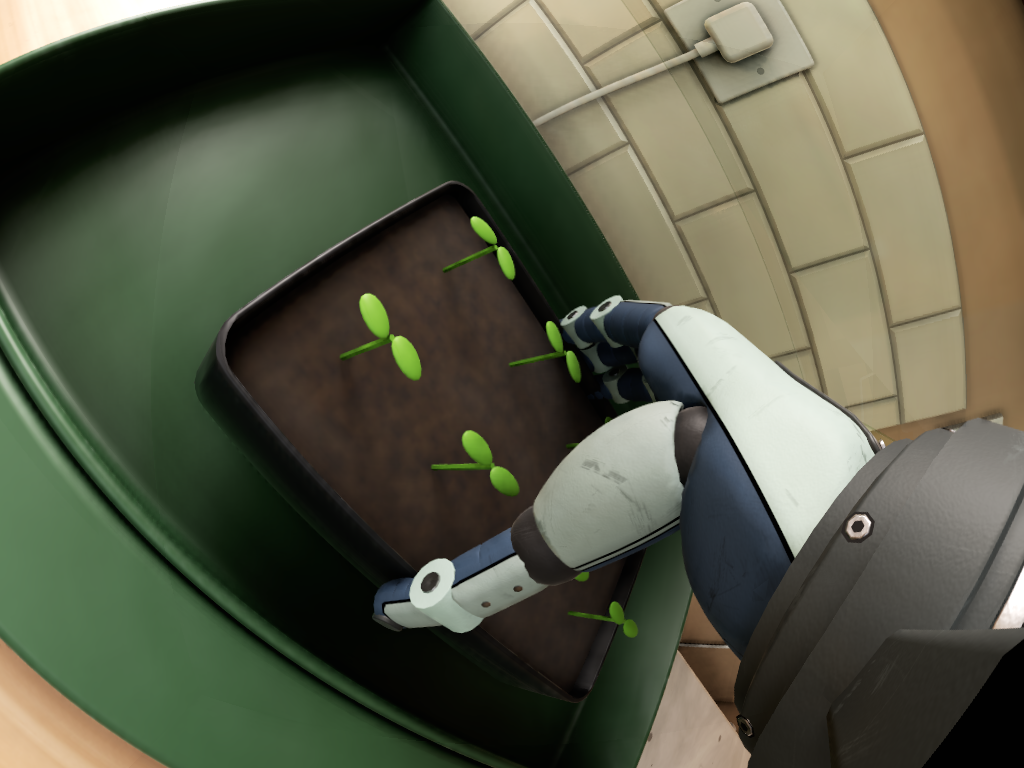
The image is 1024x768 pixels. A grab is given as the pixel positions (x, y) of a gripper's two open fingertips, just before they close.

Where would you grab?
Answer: [[399, 295], [500, 244]]

